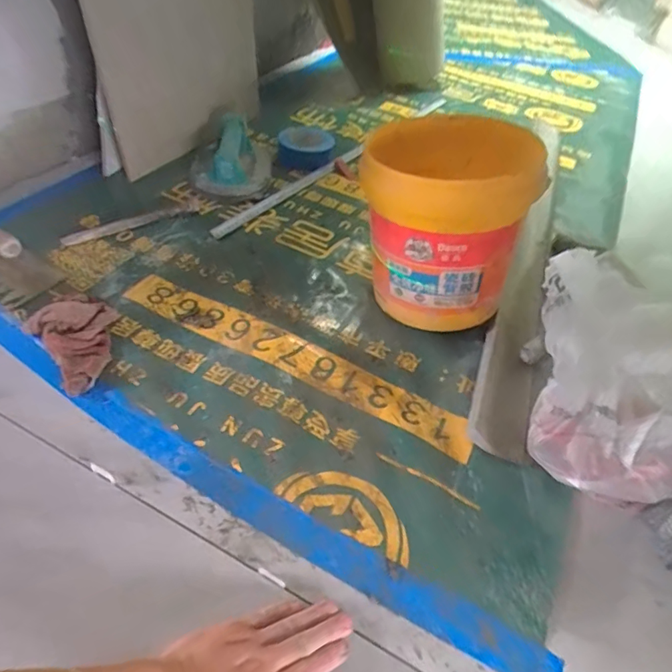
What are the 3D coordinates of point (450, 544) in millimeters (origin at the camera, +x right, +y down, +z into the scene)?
(126, 229, 536)

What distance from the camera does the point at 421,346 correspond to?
76.0cm

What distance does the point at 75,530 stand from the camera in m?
0.507

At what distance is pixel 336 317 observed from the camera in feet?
2.577

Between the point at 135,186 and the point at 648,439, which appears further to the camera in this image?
the point at 135,186

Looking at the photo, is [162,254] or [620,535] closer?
[620,535]

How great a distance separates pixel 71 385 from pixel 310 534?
35.3 centimetres

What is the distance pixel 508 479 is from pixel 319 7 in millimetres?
1680

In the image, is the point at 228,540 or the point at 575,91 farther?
the point at 575,91

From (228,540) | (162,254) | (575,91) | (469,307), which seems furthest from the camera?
(575,91)

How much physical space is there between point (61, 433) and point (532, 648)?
555 mm

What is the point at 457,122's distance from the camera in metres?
0.734

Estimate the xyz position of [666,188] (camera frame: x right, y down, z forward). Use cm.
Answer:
(105.7, -47.3, 156.4)

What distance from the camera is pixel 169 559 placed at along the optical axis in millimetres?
503

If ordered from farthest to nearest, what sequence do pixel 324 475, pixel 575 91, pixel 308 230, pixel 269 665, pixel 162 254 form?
pixel 575 91 → pixel 308 230 → pixel 162 254 → pixel 324 475 → pixel 269 665

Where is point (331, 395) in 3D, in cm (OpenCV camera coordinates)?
(-0.6, 8.1, 66.5)

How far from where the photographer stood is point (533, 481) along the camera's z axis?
60.1cm

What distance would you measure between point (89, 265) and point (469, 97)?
1316 mm

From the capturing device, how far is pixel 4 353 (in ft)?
2.082

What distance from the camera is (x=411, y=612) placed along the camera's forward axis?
0.491m

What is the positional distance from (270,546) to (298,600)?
6.3 cm

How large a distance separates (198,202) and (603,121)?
1354mm

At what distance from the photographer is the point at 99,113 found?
0.877 metres
